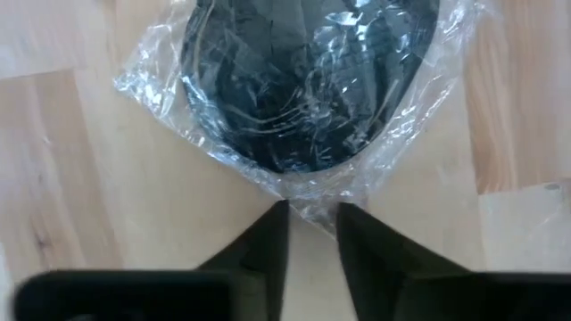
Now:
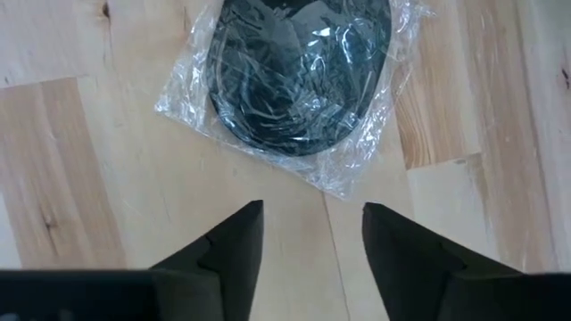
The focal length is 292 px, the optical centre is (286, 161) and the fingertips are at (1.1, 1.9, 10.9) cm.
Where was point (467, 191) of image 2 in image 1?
[559, 221]
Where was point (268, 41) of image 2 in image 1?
[266, 20]
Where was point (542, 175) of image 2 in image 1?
out of view
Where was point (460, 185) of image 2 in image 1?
[550, 214]
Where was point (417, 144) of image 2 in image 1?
[496, 163]
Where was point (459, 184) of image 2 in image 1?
[549, 213]
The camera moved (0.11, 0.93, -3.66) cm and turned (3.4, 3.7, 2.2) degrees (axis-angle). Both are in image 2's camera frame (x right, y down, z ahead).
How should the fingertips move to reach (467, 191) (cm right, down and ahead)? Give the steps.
In image 1: (559, 221)
Lens distortion: small
Without the rotation = (559, 221) rotated by (-3.4, -3.7, -2.2) degrees = (531, 226)
Disparity in x = 531 - 467 = 64 px
Pixels from centre = 531 - 286 = 245 px
Depth = (focal length * move right - pixels from centre * move ahead) / disparity = (292 * 0.11 - 245 * (-3.66)) / 64 = (32.12 - (-896.7)) / 64 = 928.82 / 64 = 14.5 cm
Right of the camera = (x - centre x) * depth / focal length = (467 - 286) * 14.5 / 292 = 9.0 cm
Down from the camera = (y - centre y) * depth / focal length = (191 - 161) * 14.5 / 292 = 1.5 cm
From the fingertips = (right, down, depth) - fingertips = (9.0, 1.5, 14.5) - (1.1, 1.9, 10.9) = (7.9, -0.4, 3.6) cm
Between the fingers? no
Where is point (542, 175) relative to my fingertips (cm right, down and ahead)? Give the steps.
In image 1: out of view, so can't triangulate
Depth ≈ 15.8 cm
Right of the camera ≈ 14.0 cm
Down from the camera ≈ 0.7 cm
From the fingertips = (right, down, depth) - fingertips = (14.0, 0.7, 15.8) - (1.1, 1.9, 10.9) = (12.9, -1.2, 4.9) cm
Between the fingers? no
